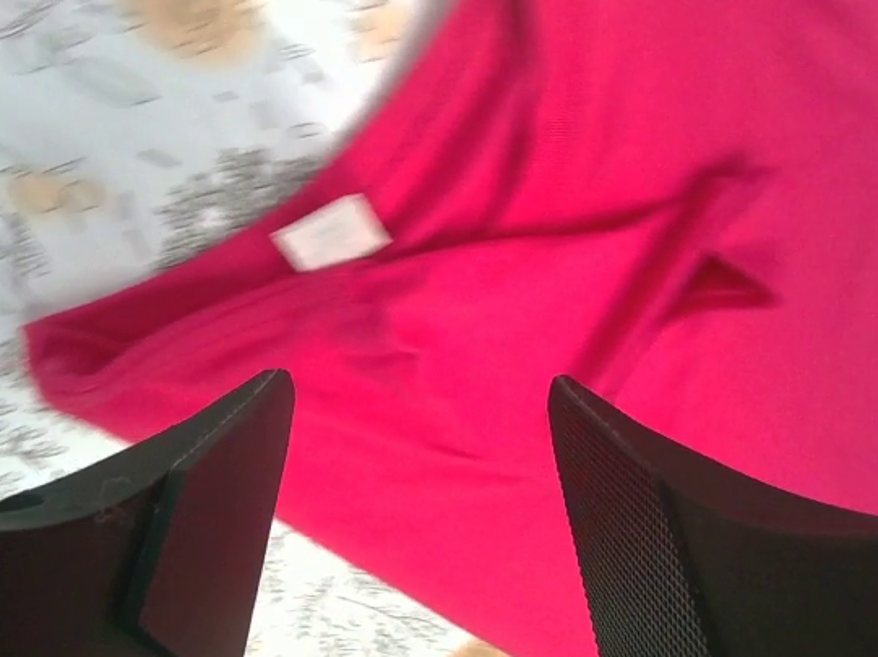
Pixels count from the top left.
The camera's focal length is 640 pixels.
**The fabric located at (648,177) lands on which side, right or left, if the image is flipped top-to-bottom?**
Right.

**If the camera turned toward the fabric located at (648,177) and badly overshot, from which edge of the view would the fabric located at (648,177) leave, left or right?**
Left.

